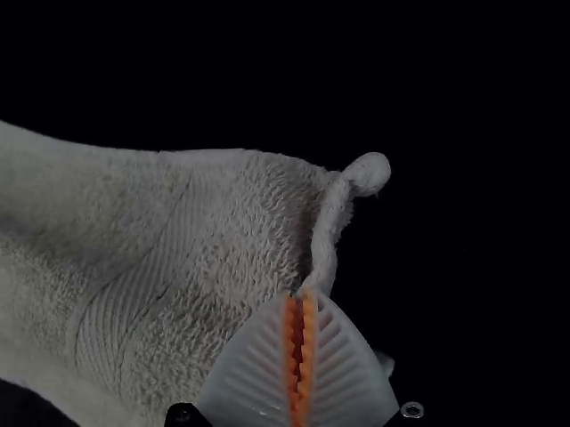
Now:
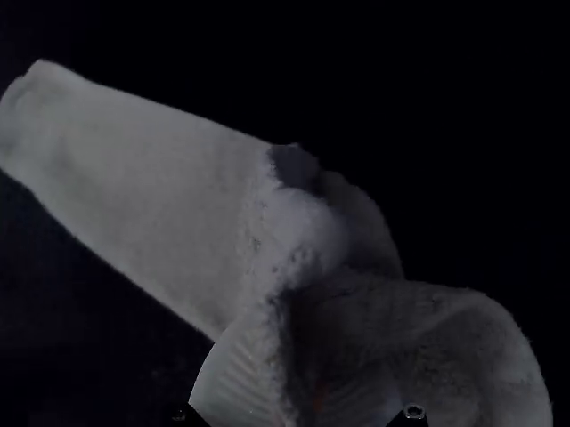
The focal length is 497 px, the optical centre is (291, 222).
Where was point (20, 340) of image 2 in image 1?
out of view
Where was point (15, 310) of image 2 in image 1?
out of view
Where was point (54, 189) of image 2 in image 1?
out of view
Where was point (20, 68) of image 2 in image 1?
out of view
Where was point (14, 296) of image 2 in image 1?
out of view
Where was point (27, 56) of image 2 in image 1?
out of view
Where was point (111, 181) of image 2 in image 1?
out of view
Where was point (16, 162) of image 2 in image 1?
out of view
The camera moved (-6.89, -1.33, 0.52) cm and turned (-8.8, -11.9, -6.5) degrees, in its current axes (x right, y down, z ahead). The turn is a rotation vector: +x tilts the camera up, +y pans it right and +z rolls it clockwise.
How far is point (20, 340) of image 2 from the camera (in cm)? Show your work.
Match in image 1: out of view, so can't triangulate
Depth by eye ~ 30.7 cm
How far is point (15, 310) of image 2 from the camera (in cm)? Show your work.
Match in image 1: out of view, so can't triangulate
Depth by eye ~ 31.7 cm
